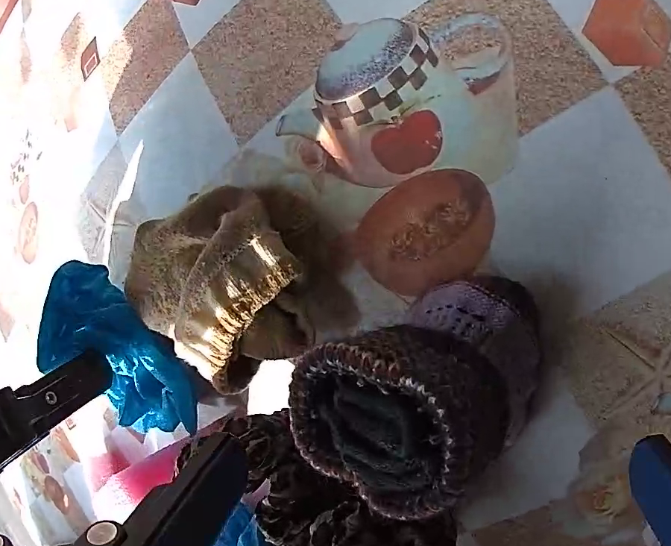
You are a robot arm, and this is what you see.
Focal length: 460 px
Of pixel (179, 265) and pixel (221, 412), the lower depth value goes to pixel (179, 265).
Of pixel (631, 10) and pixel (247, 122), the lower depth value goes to pixel (631, 10).
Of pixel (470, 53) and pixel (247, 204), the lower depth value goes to pixel (470, 53).
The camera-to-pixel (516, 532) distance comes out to 15.5 centimetres.
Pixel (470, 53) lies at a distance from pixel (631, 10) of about 6.0 centimetres.
